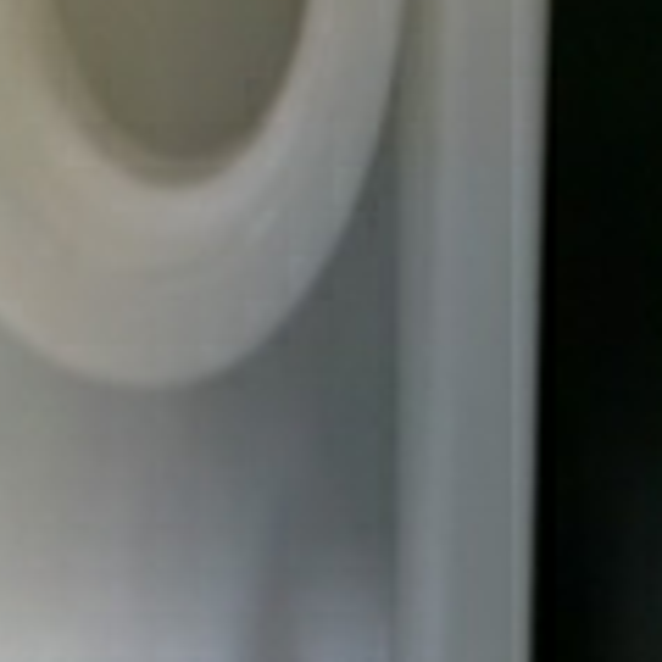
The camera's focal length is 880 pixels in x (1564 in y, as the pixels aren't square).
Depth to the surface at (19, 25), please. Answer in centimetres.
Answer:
Roughly 8.1 cm.
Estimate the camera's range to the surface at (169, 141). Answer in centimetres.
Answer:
About 8.4 cm from the camera.
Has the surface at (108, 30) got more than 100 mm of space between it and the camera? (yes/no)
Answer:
no
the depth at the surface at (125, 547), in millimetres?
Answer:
Close to 89 mm.
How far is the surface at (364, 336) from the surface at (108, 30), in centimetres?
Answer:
About 2.8 cm apart.
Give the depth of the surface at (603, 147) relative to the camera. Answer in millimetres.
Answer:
Around 87 mm.
